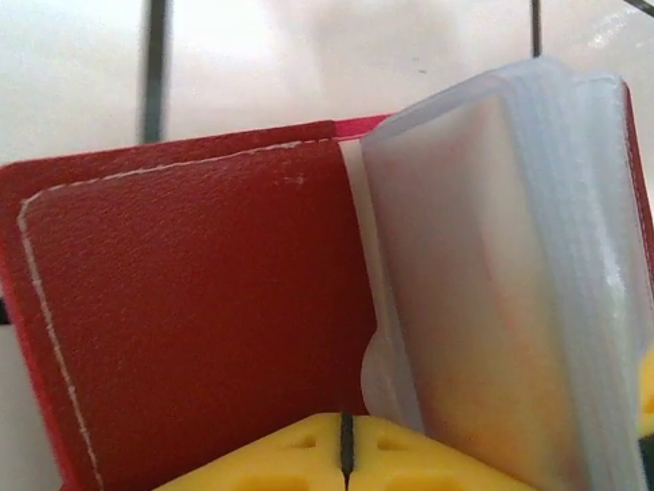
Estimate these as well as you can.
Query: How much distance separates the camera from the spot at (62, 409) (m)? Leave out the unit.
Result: 0.076
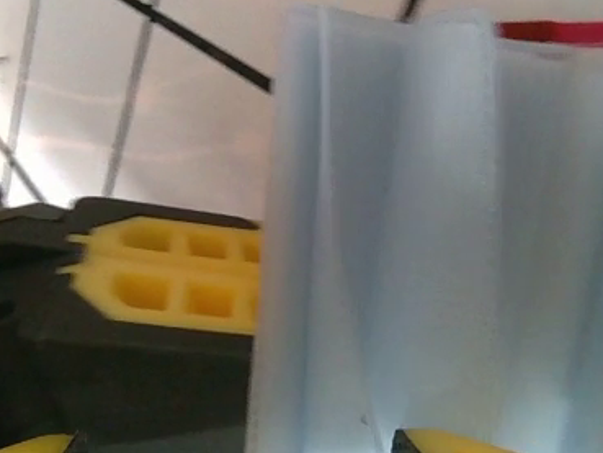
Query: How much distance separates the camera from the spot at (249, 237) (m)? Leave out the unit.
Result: 0.132
